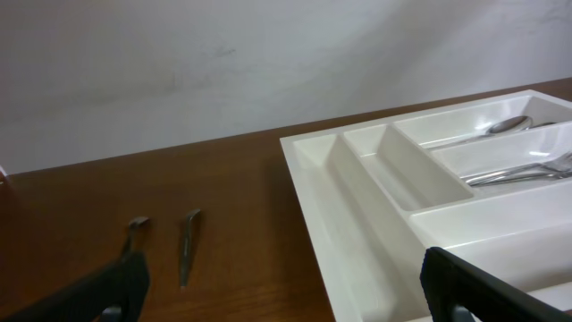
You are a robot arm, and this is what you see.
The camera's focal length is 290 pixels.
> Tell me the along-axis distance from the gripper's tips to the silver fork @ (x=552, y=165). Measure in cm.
around 26.7 centimetres
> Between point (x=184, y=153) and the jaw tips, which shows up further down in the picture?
the jaw tips
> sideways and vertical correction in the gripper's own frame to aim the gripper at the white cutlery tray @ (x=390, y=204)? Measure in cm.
right 10.5 centimetres, down 9.7 centimetres
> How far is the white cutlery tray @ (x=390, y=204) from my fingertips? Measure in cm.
around 22.6 centimetres
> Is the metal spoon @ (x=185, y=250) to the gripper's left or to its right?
left
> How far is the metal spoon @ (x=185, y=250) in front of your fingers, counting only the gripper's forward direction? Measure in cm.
around 18.7 centimetres
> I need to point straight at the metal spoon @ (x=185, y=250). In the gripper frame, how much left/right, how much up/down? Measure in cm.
left 11.9 centimetres, down 17.0 centimetres
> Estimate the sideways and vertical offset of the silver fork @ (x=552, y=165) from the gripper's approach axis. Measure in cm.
right 34.8 centimetres, down 9.7 centimetres
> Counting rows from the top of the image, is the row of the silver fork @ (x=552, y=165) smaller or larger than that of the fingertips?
smaller
